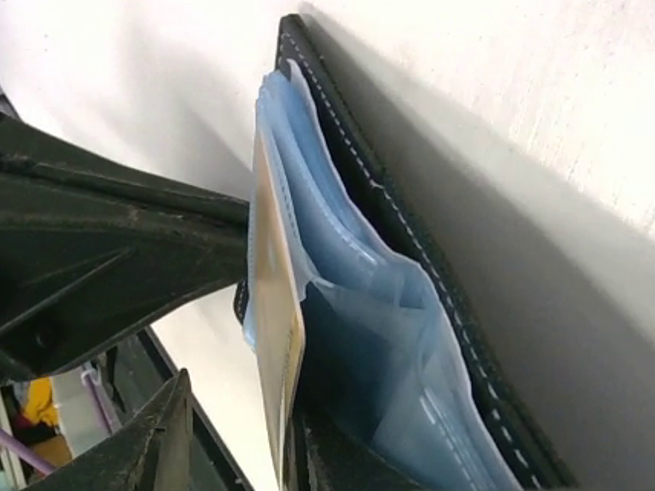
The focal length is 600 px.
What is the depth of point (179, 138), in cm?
21.7
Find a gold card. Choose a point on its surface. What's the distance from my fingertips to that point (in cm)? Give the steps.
Where the fingertips would meet: pixel (236, 390), depth ≈ 14.9 cm
Gold card: pixel (279, 326), depth ≈ 12.3 cm
Ahead = object depth − fingertip depth = 12.3 − 14.9 = -2.6 cm
Right of the fingertips ≈ 1.0 cm
Down from the fingertips ≈ -1.6 cm
Total distance = √(ahead² + right² + down²) = √((-2.6)² + 1.0² + (-1.6)²) = 3.2 cm
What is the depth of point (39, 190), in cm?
14.6
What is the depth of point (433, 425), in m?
0.099
